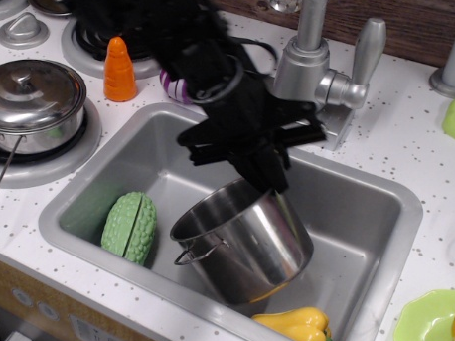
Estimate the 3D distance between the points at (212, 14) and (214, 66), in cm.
3.4
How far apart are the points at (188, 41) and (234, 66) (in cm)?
3.7
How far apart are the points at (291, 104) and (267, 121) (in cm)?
1.9
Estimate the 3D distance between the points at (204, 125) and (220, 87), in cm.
5.9
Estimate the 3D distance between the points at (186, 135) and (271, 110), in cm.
6.3
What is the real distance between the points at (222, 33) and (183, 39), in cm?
2.4
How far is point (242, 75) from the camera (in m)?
0.369
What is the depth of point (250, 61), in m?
0.400
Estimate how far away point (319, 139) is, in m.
0.398
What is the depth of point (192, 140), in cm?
42.1
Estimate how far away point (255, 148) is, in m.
0.419
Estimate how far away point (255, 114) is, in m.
0.396
